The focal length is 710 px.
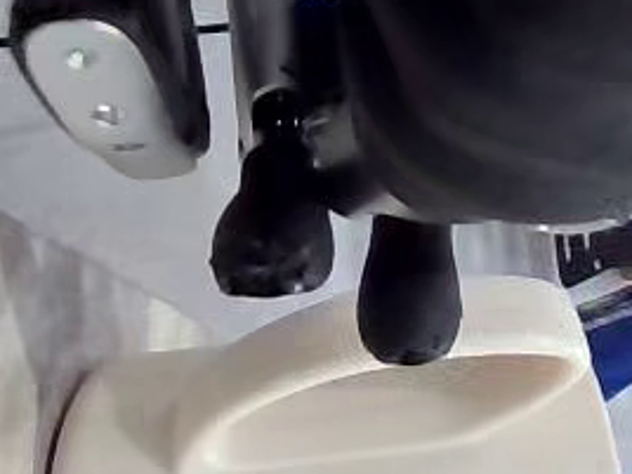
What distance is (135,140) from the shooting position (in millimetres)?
117

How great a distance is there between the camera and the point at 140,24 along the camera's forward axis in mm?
97

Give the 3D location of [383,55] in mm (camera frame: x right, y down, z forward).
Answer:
(7, -18, 72)

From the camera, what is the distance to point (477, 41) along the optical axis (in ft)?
0.203

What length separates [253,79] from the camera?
12.3cm

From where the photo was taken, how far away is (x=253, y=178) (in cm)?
11.4

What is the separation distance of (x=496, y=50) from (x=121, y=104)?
6.4cm

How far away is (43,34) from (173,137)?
0.087ft

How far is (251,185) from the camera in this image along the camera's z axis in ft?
0.373

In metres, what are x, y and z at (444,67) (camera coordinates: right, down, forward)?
(0.012, -0.016, 0.066)

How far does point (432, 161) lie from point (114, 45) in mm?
47

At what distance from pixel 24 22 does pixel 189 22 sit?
0.074ft

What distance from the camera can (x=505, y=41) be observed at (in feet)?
0.198

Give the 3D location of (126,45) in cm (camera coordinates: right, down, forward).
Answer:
(-2.5, -2.5, 9.7)

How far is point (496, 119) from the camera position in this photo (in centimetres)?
6.8

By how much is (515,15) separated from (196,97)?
0.223ft

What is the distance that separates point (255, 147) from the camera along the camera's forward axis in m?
0.120
